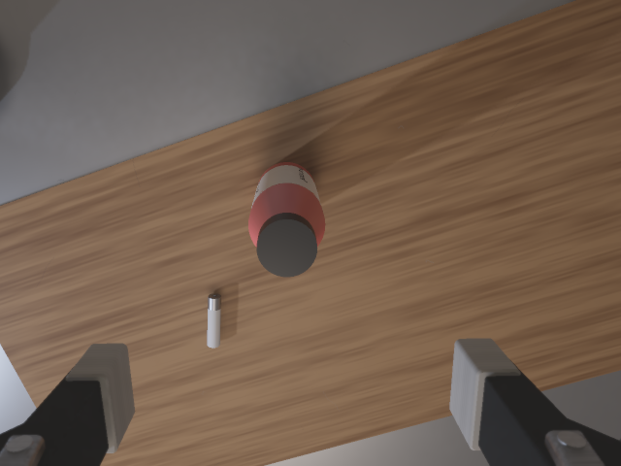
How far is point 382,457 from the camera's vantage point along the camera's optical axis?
446 mm

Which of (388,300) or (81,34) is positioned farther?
(388,300)

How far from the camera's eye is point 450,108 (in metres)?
0.357

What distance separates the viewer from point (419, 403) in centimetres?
42.8

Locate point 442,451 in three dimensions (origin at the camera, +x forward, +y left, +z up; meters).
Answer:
(0.446, -0.117, -0.195)

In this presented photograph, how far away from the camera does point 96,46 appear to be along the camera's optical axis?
0.333m

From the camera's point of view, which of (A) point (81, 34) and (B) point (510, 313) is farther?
(B) point (510, 313)

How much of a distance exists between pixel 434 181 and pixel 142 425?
323 mm

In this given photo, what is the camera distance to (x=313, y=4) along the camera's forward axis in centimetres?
33.4

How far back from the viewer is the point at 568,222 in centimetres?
38.6

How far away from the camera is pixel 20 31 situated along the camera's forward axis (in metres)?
0.328

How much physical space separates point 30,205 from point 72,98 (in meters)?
0.089

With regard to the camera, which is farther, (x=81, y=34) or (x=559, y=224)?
(x=559, y=224)

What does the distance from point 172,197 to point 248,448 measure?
0.772ft

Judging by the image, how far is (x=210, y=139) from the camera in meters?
0.354

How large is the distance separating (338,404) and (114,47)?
1.097 ft

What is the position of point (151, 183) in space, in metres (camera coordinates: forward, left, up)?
(0.361, 0.120, 0.038)
